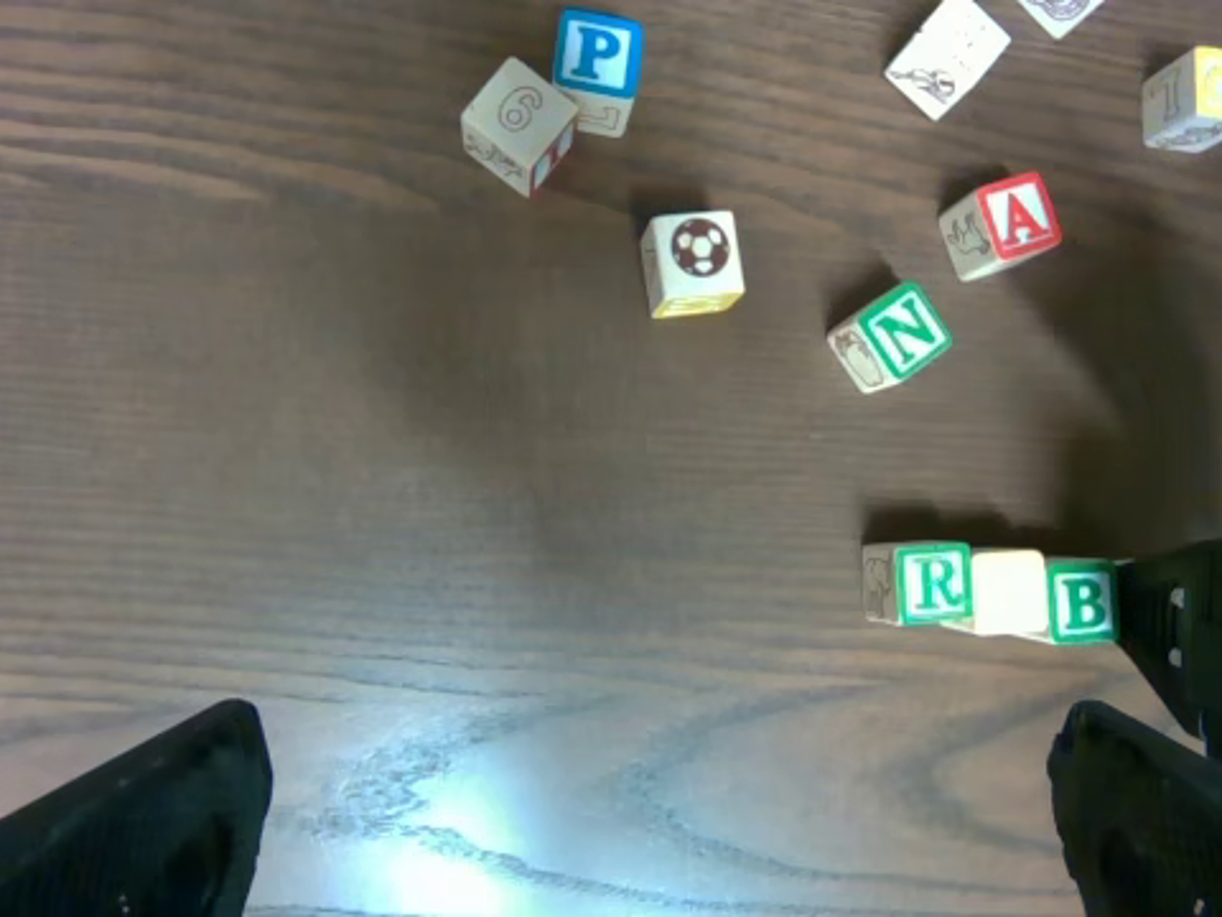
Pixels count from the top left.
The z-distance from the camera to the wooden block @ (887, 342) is 30.5 centimetres.
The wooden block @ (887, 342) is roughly 3.9 centimetres across.
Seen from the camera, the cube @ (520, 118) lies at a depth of 28.9 centimetres.
